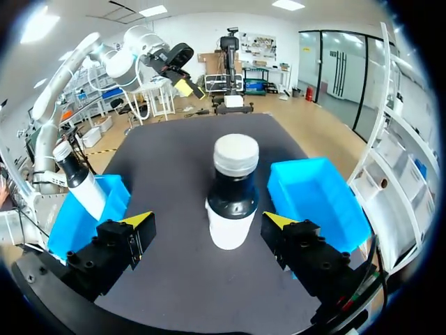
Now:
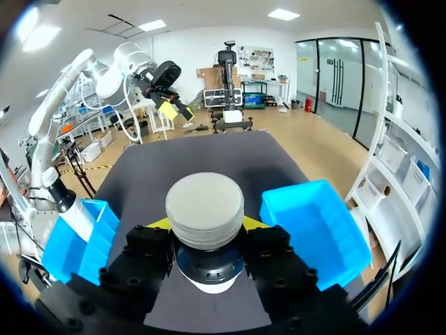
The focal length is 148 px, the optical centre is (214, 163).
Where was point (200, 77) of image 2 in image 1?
[201, 62]
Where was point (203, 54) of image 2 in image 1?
[205, 40]
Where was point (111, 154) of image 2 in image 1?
[112, 139]
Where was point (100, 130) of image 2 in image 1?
[99, 115]
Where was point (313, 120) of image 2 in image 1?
[314, 109]
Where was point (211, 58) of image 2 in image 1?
[213, 44]
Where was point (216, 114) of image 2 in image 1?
[217, 99]
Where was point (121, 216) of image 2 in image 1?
[132, 192]
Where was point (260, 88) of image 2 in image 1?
[262, 75]
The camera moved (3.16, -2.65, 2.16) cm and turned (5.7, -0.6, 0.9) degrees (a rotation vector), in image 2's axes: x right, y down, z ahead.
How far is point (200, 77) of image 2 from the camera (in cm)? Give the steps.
Same point in image 1: (201, 62)
Lens distortion: too large to triangulate
Depth ~ 363.5 cm
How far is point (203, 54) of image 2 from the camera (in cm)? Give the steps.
Same point in image 1: (205, 40)
Lens distortion: too large to triangulate
Depth ~ 334.5 cm
